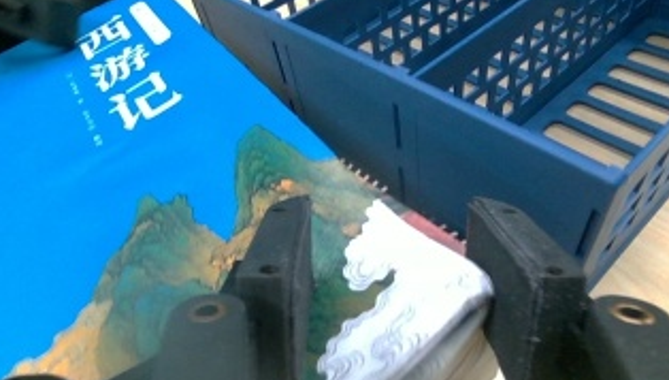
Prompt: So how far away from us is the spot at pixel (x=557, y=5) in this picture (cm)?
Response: approximately 23.3cm

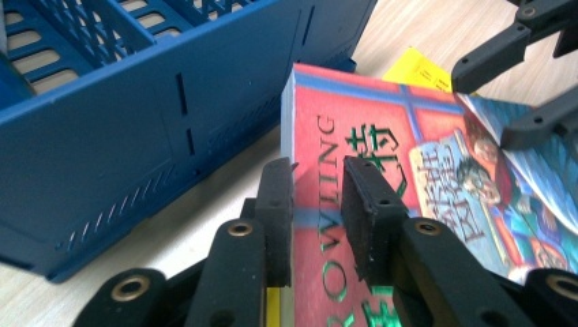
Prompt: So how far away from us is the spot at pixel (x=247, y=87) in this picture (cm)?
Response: approximately 15.7cm

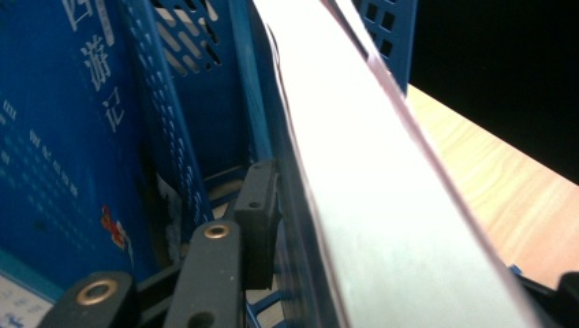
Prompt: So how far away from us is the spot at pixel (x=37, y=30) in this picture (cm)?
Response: approximately 11.4cm

